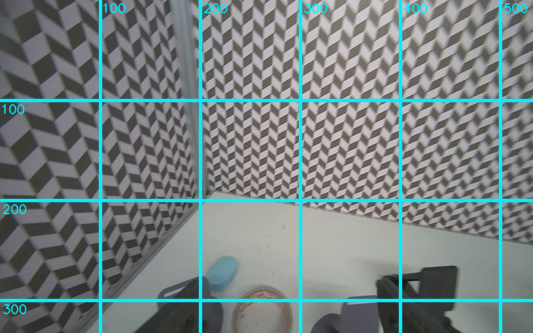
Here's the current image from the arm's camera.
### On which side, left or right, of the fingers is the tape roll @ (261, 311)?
Left.

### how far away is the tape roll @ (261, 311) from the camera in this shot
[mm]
311 millimeters.

